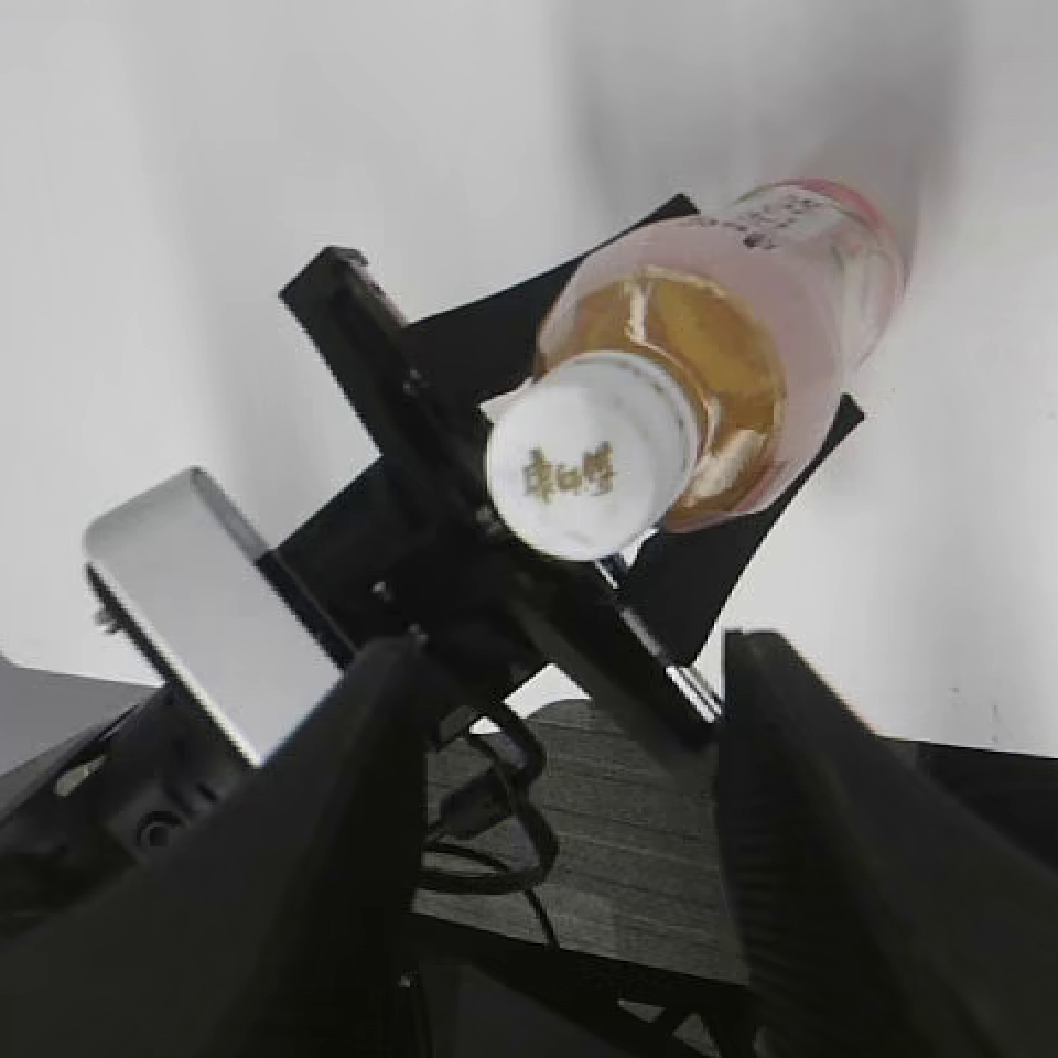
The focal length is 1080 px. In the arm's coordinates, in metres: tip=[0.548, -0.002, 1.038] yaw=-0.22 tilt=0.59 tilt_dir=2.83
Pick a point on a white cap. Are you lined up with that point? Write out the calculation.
White cap: pixel (589, 461)
Where the gripper would land: (1040, 304)
Gap right in the picture ≈ -0.022 m
Gap up in the picture ≈ 0.013 m (measured parallel to the ground, though from here the point appears below the landing spot)
Picture right, in the arm's axes = (cos(yaw), sin(yaw)) = (cos(-0.22), sin(-0.22)) = (0.976, -0.218)
Picture up, in the arm's axes = (-sin(yaw), cos(yaw)) = (0.218, 0.976)
Move = gap right × picture right + gap up × picture up = -0.022 × (0.976, -0.218) + 0.013 × (0.218, 0.976) = (-0.019, 0.017) m
New position = tip + move = (0.548, -0.002) + (-0.019, 0.017) = (0.529, 0.015) m
Length of the move = √((-0.019)² + 0.017²) = 0.025 m
Lined up (within 0.02 m)? 0.025 ≥ 0.02, so no
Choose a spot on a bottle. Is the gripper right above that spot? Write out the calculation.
Bottle: pixel (702, 342)
Where the gripper would land: (1040, 304)
Gap right in the picture ≈ -0.025 m
Gap up in the picture ≈ 0.022 m (measured parallel to the ground, though from here the point appears below the landing spot)
Picture right, in the arm's axes = (cos(yaw), sin(yaw)) = (cos(-0.22), sin(-0.22)) = (0.976, -0.218)
Picture up, in the arm's axes = (-sin(yaw), cos(yaw)) = (0.218, 0.976)
Move = gap right × picture right + gap up × picture up = -0.025 × (0.976, -0.218) + 0.022 × (0.218, 0.976) = (-0.020, 0.027) m
New position = tip + move = (0.548, -0.002) + (-0.020, 0.027) = (0.528, 0.025) m
Length of the move = √((-0.020)² + 0.027²) = 0.034 m
Lined up (within 0.02 m)? 0.034 ≥ 0.02, so no
